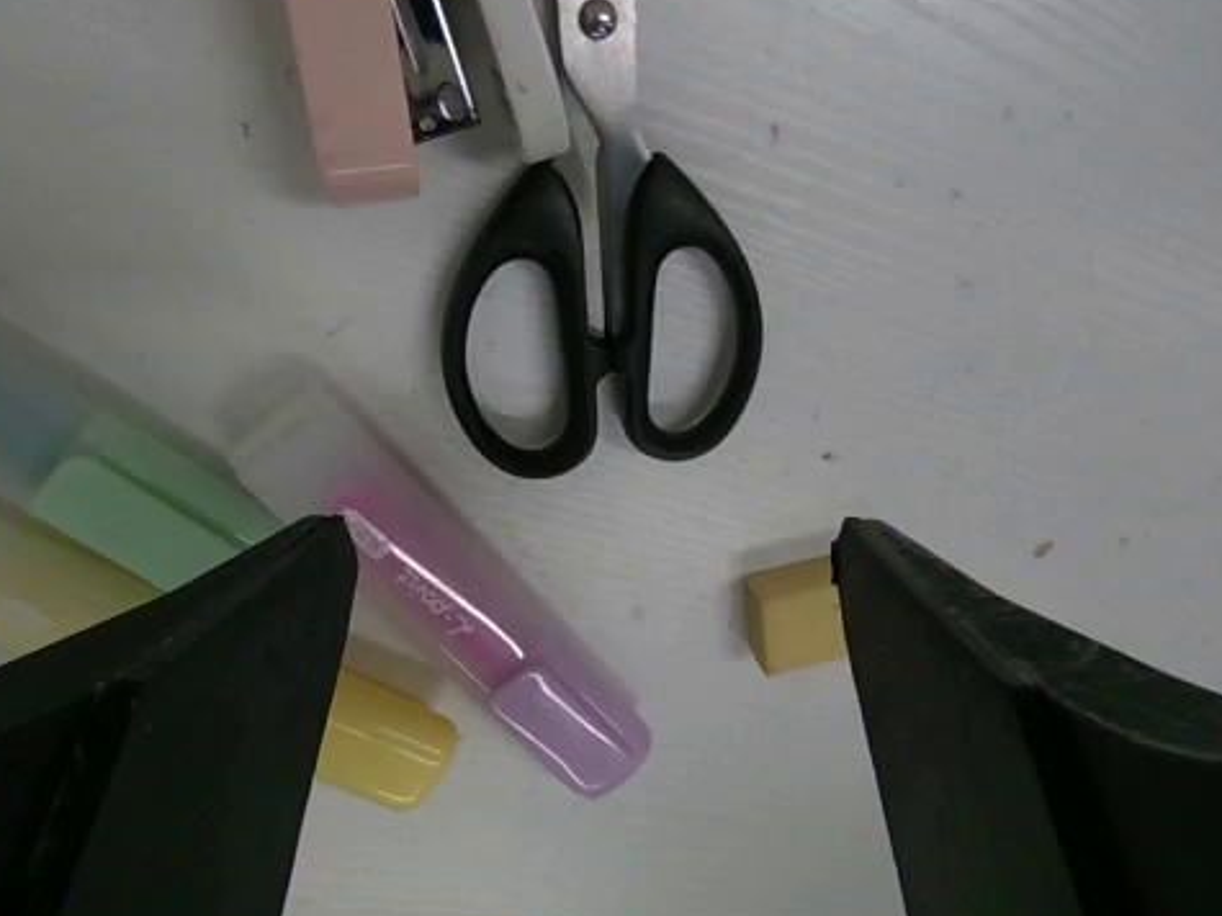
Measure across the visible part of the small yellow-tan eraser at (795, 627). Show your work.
Actual size ≈ 2.4 cm
Edges: (782, 567), (804, 665)
Apparent size = √((804 − 782)² + (665 − 567)²) = 100 px
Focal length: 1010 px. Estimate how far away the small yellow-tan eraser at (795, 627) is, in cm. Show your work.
Distance = focal length × actual size / apparent size = 1010 × 2.4 / 100 = 24.2 cm
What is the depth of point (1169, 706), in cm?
7.8
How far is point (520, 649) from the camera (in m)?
0.212
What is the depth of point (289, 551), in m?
0.125
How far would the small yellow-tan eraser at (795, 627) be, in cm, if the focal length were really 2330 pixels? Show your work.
Distance = focal length × actual size / apparent size = 2330 × 2.4 / 100 = 55.9 cm
